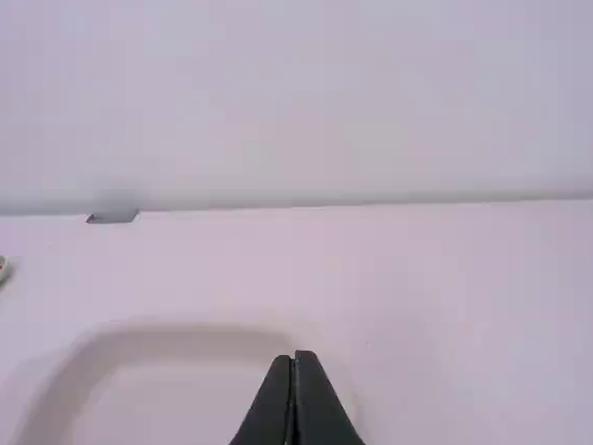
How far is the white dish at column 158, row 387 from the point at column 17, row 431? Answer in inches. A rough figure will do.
4
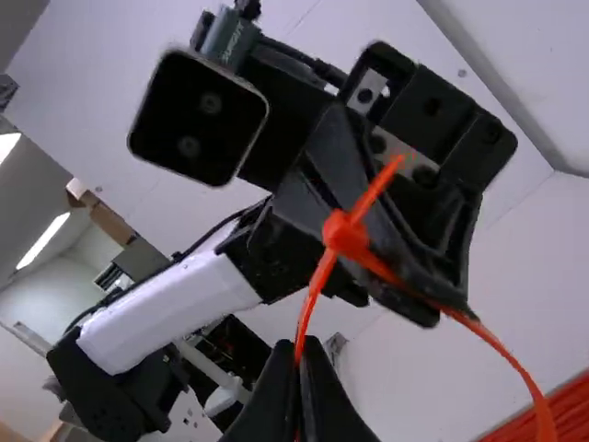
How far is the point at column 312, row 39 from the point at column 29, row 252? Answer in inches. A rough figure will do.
209
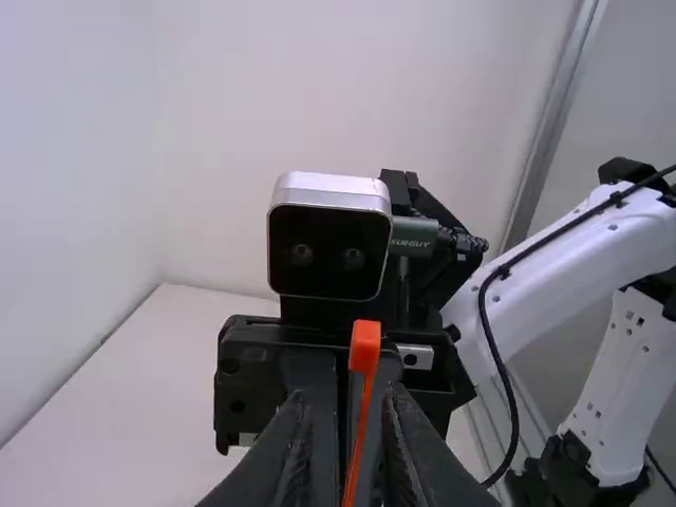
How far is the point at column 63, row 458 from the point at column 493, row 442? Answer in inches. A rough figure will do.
24
